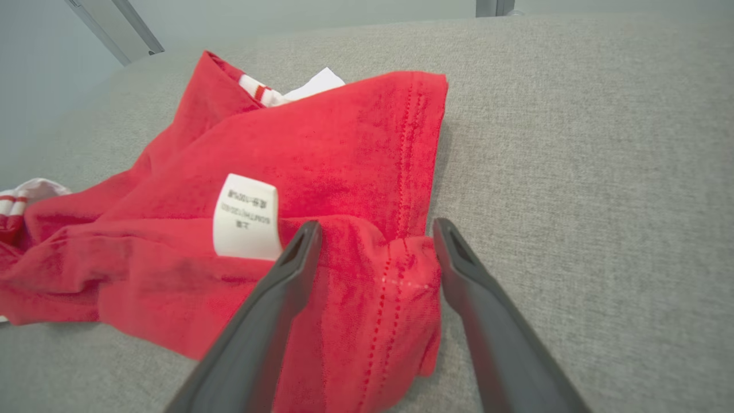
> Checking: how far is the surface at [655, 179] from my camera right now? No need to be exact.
12 cm
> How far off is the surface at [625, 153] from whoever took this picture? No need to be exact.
13 cm
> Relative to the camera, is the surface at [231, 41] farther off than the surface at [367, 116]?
yep
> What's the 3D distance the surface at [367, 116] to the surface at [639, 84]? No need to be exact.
17 cm
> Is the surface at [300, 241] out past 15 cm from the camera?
nope
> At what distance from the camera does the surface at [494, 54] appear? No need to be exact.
21 cm
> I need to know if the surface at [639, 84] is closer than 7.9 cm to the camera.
nope
